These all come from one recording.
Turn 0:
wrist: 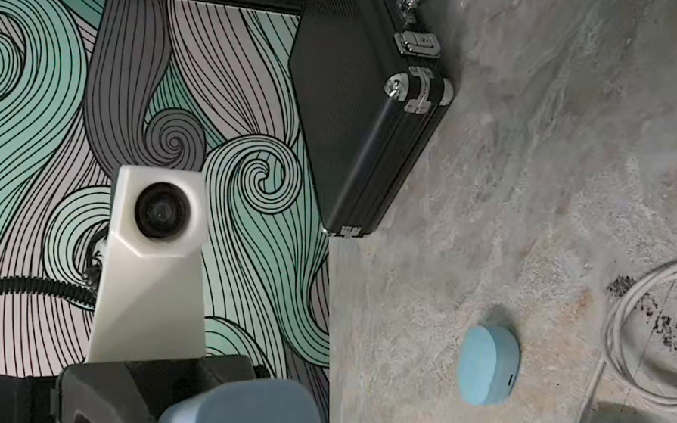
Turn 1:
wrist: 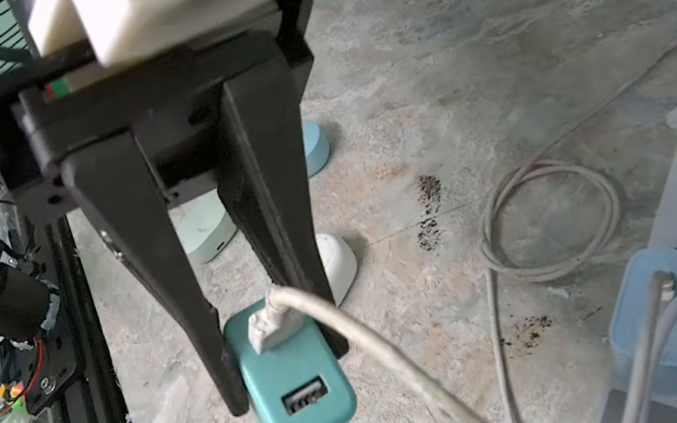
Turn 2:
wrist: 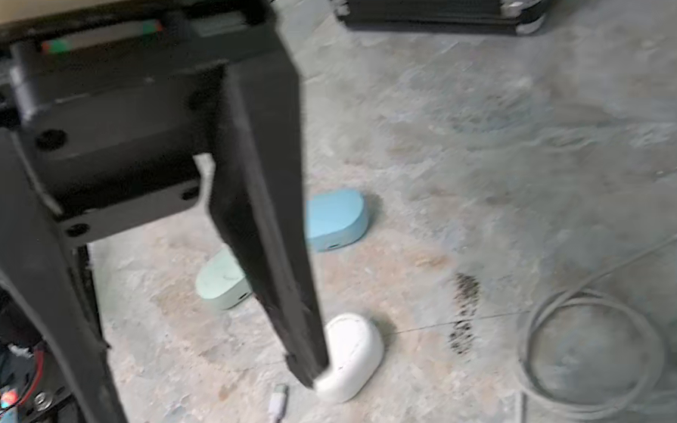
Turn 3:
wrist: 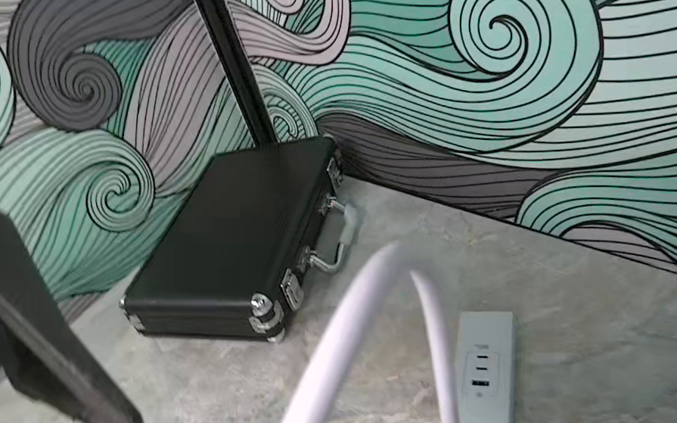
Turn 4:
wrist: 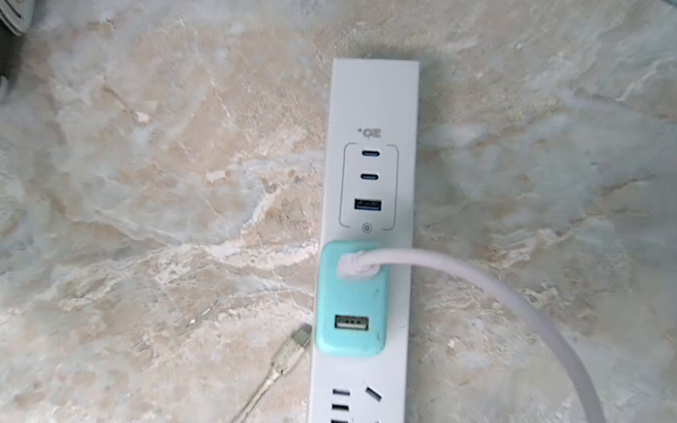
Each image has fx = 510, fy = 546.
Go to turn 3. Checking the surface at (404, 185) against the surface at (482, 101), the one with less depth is the surface at (482, 101).
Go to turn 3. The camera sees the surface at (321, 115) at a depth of 75.6 centimeters.
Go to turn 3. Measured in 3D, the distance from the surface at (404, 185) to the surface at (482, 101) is 17.0 centimeters.
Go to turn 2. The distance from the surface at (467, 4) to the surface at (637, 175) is 20.2 centimeters.
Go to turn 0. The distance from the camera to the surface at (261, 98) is 80.1 centimeters.
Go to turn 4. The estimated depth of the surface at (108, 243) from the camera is 26.5 centimeters.
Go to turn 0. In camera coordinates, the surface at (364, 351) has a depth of 62.1 centimeters.
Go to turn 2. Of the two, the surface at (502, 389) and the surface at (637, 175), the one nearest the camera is the surface at (502, 389).
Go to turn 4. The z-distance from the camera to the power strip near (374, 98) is 26.6 centimeters.
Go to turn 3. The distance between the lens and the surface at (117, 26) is 67.5 centimeters.
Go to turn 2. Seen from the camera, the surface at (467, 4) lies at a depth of 49.3 centimeters.
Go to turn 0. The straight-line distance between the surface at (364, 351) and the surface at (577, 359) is 30.5 centimeters.
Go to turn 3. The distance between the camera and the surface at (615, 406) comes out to 41.1 centimeters.
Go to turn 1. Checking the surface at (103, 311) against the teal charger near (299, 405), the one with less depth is the teal charger near (299, 405).
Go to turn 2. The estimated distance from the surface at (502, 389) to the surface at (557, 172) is 15.9 centimeters.
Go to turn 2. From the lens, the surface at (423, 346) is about 34.9 centimeters away.
